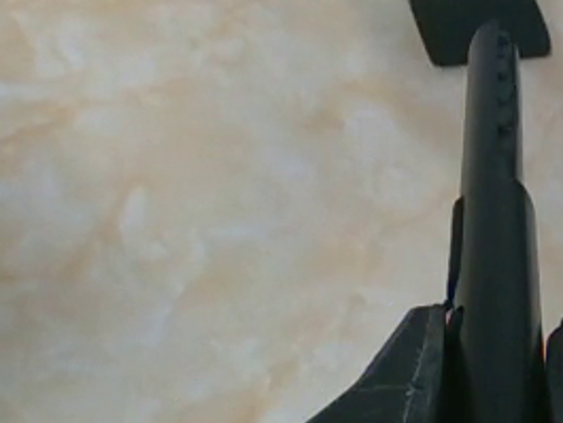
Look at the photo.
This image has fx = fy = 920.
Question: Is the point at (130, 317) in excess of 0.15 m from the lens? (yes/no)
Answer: yes

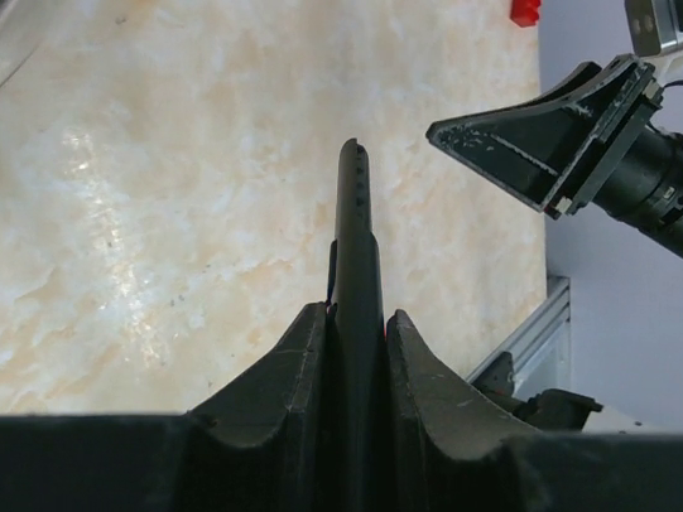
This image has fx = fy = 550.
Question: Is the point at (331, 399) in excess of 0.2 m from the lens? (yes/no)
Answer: no

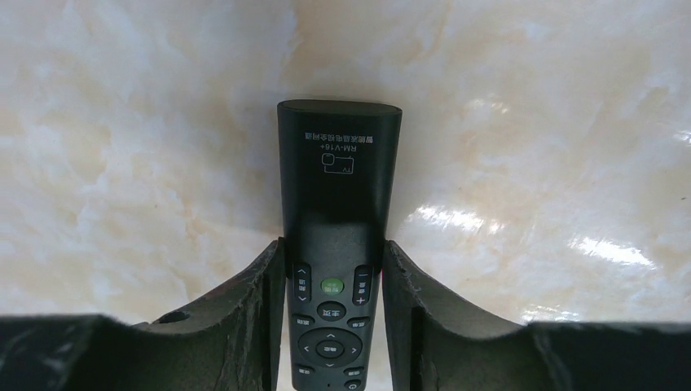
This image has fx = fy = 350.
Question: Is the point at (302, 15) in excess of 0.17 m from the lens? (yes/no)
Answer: no

